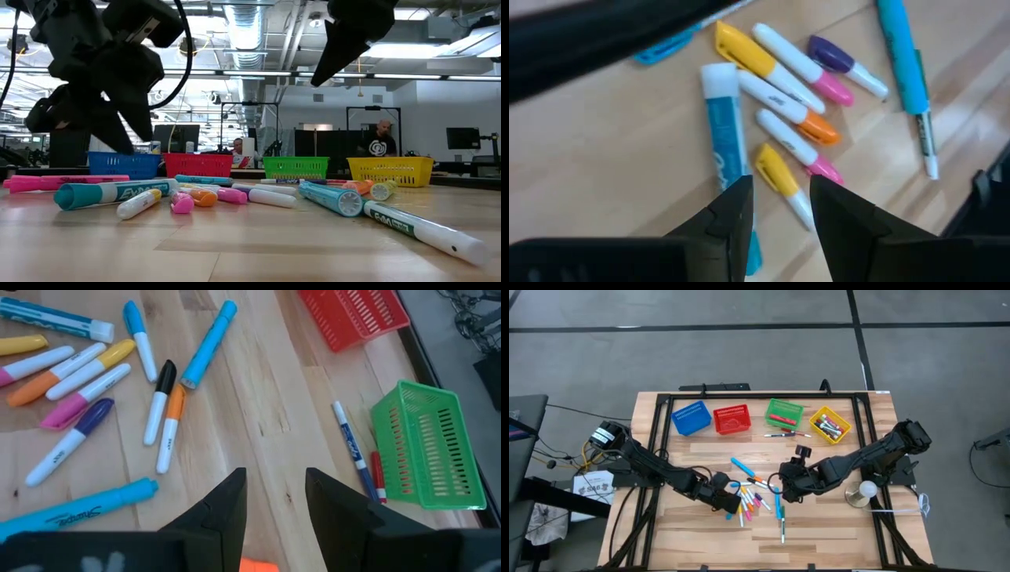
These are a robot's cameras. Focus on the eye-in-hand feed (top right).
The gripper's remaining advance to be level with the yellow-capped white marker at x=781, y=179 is 2 inches.
